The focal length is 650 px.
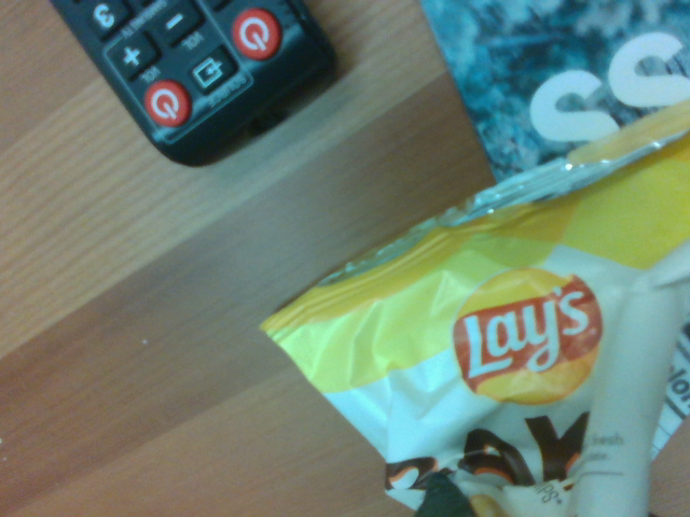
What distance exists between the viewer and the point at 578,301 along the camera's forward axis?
0.382ft

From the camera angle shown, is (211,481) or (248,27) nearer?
(248,27)

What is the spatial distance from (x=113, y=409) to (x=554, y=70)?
0.460ft

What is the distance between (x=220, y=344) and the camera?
6.64 inches

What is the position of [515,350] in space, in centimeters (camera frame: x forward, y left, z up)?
(11.9, -3.1, -1.8)

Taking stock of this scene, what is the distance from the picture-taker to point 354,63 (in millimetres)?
144

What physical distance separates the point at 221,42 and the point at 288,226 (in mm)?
47

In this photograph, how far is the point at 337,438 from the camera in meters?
0.170

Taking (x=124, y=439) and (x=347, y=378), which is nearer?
(x=347, y=378)

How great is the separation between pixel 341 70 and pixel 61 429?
0.125 m

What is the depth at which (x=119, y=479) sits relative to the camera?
186 mm

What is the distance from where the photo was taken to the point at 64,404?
0.597 feet

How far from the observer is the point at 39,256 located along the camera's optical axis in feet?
0.560

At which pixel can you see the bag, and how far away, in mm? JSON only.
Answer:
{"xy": [518, 345], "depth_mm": 119}

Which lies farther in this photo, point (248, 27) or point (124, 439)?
point (124, 439)

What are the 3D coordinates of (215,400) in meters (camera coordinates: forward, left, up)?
(0.173, 0.035, -0.039)

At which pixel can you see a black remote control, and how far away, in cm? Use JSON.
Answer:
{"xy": [206, 65], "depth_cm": 12.8}

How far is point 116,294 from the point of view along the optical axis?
0.170m

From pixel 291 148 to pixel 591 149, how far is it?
6.5 centimetres
